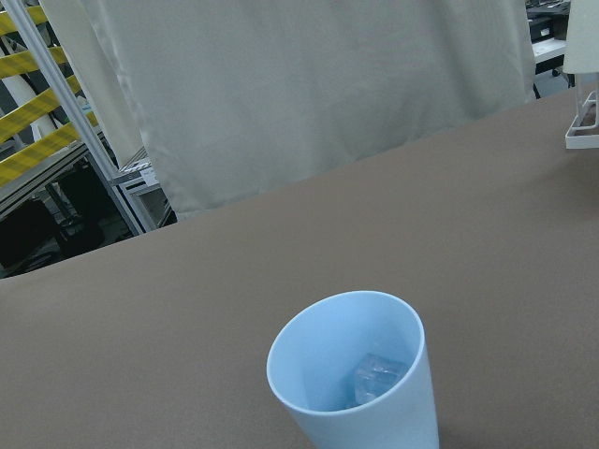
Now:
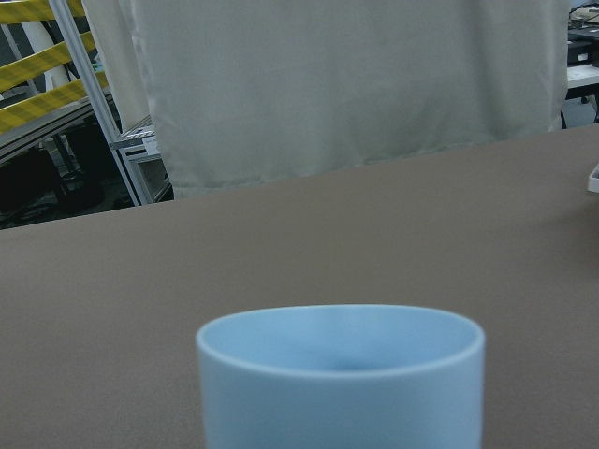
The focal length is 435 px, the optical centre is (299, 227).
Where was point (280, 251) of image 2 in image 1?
[297, 246]
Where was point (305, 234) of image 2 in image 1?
[317, 227]
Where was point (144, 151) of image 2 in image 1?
[143, 182]
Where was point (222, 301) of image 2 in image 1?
[253, 297]
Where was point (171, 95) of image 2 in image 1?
[162, 126]
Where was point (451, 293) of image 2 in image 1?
[459, 254]
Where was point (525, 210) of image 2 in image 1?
[513, 174]
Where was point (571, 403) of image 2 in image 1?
[577, 322]
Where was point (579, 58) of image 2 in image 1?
[542, 33]
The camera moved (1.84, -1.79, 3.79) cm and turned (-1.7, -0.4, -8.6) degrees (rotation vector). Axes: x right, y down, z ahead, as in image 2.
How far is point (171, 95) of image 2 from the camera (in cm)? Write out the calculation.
In image 1: (162, 126)
Lens distortion: small
With the camera's turn undone = (162, 126) rotated by (1.7, 0.4, 8.6) degrees = (182, 93)
Parallax in x = 182 - 171 = 11 px
Pixels from centre = 182 - 299 = -117 px
Depth = (focal length × move right - pixels from centre × move ahead) / parallax = (435 × 1.84 - (-117) × 3.79) / 11 = (800.4 - (-443.43)) / 11 = 1243.83 / 11 = 113.1 cm
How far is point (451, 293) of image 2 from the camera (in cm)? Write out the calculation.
In image 1: (459, 254)
Lens distortion: small
With the camera's turn undone = (459, 254) rotated by (1.7, 0.4, 8.6) degrees = (457, 265)
Parallax in y = 265 - 293 = -28 px
Pixels from centre = 265 - 227 = 38 px
Depth = (focal length × move down - pixels from centre × move ahead) / parallax = (435 × (-1.79) - 38 × 3.79) / (-28) = (-778.65 - 144.02) / (-28) = -922.67 / (-28) = 33.0 cm
